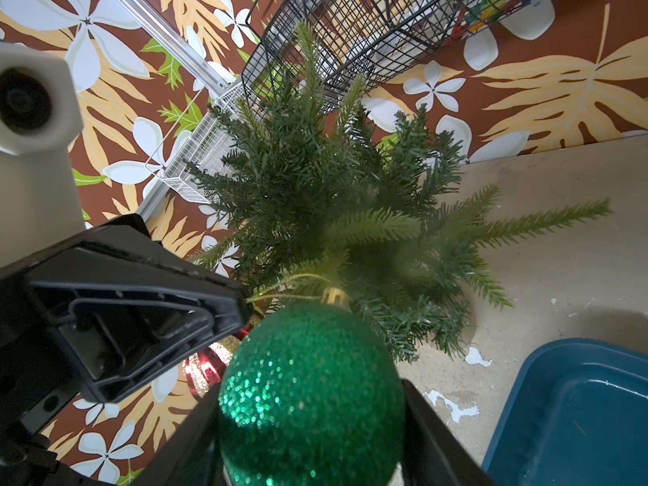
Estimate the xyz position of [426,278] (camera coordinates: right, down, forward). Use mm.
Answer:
(93, 31, 256)

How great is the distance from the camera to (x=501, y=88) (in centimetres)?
42.0

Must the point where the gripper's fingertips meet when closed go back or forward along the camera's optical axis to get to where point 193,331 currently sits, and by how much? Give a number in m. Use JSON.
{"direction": "forward", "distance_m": 0.020}

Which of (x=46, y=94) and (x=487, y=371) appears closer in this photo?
(x=46, y=94)

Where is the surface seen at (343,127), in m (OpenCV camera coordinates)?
(0.015, -0.089, 0.226)

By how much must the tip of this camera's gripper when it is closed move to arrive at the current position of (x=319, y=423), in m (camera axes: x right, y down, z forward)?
(0.004, -0.010, -0.030)

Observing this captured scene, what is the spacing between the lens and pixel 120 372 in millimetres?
116

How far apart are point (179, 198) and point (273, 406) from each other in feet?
2.43

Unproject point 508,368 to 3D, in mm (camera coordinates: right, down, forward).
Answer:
(221, 140, 341)

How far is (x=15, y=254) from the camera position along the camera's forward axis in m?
0.10

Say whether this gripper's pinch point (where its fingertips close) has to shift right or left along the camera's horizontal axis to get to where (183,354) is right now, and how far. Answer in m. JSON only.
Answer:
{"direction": "left", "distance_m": 0.058}

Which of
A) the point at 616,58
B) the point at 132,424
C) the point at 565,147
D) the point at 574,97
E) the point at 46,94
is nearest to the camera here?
the point at 46,94

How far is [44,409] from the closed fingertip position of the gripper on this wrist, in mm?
114

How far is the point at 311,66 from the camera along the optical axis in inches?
9.09

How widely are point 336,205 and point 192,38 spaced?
66.6 centimetres

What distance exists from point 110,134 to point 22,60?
0.67 metres

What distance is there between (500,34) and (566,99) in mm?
129

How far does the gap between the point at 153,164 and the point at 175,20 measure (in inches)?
12.25

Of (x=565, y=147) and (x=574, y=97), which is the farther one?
(x=565, y=147)

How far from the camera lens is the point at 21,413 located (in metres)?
0.10

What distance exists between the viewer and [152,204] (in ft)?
2.10

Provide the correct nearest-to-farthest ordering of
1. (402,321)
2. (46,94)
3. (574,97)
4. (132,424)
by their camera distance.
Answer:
(46,94) → (402,321) → (574,97) → (132,424)

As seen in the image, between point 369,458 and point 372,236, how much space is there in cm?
13.3

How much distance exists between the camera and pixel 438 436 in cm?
7.1

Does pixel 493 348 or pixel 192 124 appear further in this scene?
pixel 192 124

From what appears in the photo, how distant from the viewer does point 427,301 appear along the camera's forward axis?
208 millimetres

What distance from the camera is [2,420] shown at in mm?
93
